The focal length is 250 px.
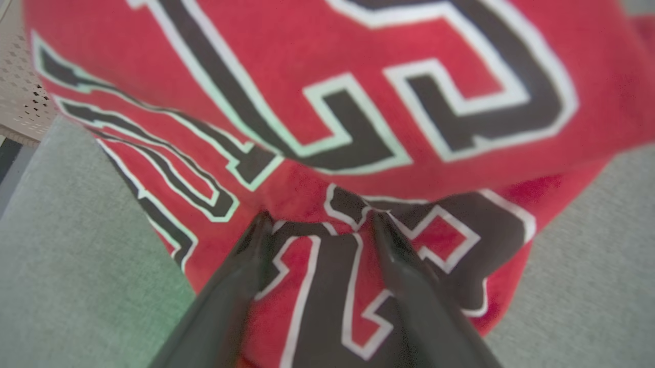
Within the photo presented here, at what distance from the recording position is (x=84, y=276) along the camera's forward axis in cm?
11.9

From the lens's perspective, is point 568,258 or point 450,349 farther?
point 568,258

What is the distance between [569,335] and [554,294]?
23mm

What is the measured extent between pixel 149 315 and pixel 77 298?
39 mm

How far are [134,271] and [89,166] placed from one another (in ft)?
0.20

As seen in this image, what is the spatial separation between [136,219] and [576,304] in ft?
0.76

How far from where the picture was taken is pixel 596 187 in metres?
0.14

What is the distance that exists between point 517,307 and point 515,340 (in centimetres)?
1.6

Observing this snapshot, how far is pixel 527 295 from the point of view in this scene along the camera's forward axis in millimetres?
124

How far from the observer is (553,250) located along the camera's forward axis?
0.424 ft

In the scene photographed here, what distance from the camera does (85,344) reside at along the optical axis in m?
0.12

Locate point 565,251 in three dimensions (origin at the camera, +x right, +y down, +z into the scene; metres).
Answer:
(0.128, 0.040, 0.130)

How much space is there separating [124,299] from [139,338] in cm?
2.0

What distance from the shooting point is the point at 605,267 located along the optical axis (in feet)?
0.43

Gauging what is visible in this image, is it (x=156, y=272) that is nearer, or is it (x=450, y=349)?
(x=450, y=349)

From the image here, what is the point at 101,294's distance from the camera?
0.12m

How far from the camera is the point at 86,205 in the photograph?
126 mm

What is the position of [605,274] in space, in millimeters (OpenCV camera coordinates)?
(153, 54, 130)

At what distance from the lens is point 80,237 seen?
0.403ft

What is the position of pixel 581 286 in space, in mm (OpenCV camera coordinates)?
(136, 59, 128)
